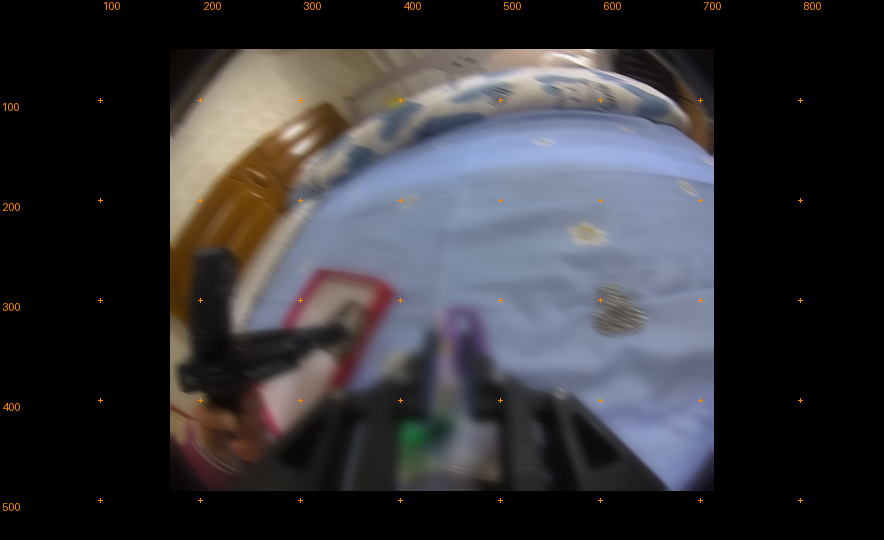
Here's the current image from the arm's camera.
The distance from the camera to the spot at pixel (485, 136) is 0.478 m.
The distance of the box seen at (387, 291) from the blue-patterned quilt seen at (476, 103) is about 0.668 m.
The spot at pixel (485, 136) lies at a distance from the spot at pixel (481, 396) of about 0.619 m.
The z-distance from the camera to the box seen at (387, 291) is 0.256 m.
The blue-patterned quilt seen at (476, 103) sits 0.496 m from the camera.
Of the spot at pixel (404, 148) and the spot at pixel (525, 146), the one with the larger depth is the spot at pixel (404, 148).
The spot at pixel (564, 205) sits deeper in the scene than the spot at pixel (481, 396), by 0.172 m.
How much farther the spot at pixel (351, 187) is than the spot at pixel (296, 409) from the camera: 0.445 m.
